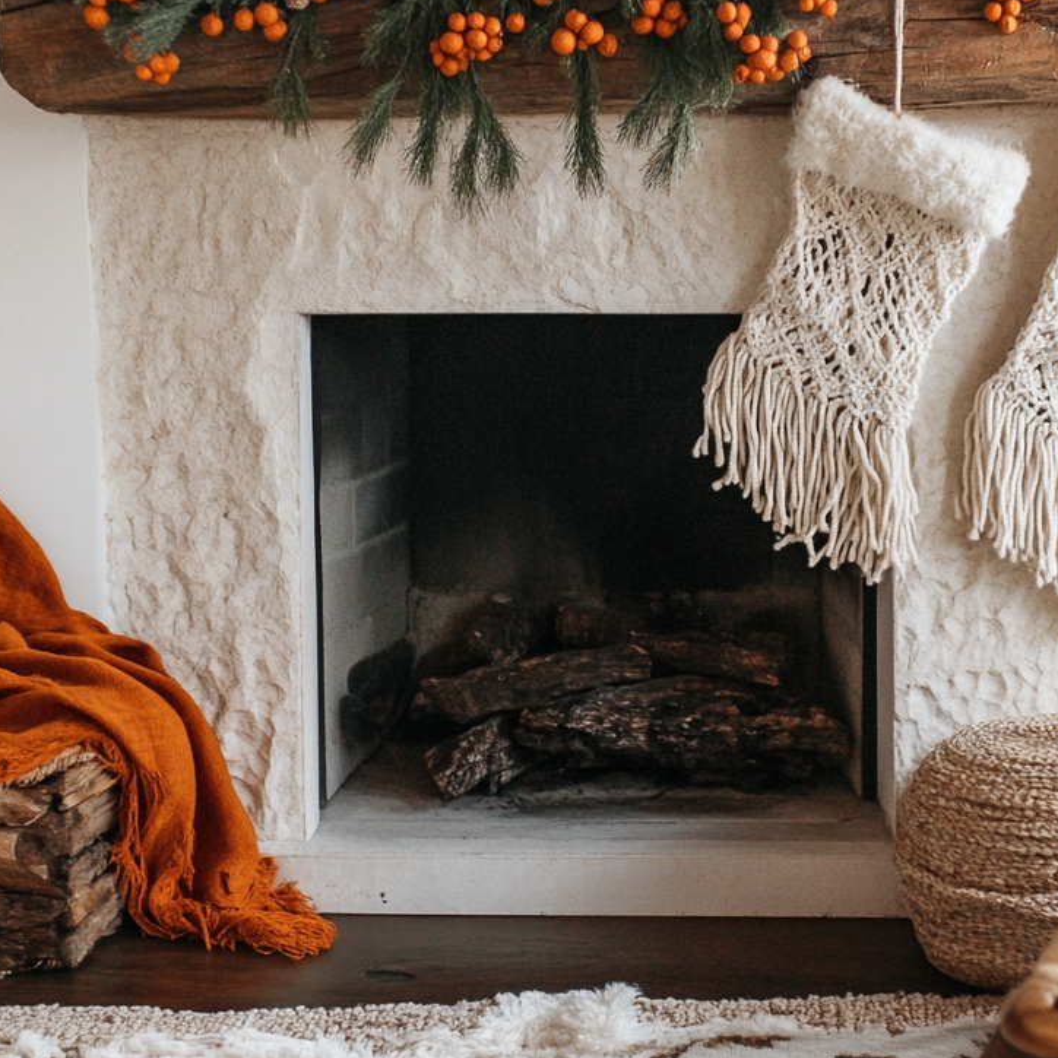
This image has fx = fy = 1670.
does pixel column 509, row 570 exceed 1 m in distance from the camera
Answer yes or no. Answer: Yes.
In this picture, how far from the camera is the firebox opening (meters)? Answer: Roughly 1.95 m.
How far is the charred log at pixel column 691, row 732 from me, looking through this camera (meters)? Answer: That's 1.81 m.
Compute the depth of the woven jute pouf in camera coordinates. Give it in meters. Answer: Approximately 1.45 m.
I need to know if the fireplace surround is closer than 2.6 m to the camera. Answer yes or no. Answer: Yes.
Judging from the image, how far is the charred log at pixel column 691, row 732 from the firebox opening at pixel column 557, row 547 (meters)? Answer: I'd say 0.28 m.
Tell me the distance from the viewpoint to pixel column 683, row 349. Give it in meters. Answer: Roughly 1.90 m from the viewpoint.
I need to know if pixel column 171, row 532 is closer than 1 m to the camera. Answer yes or no. Answer: No.
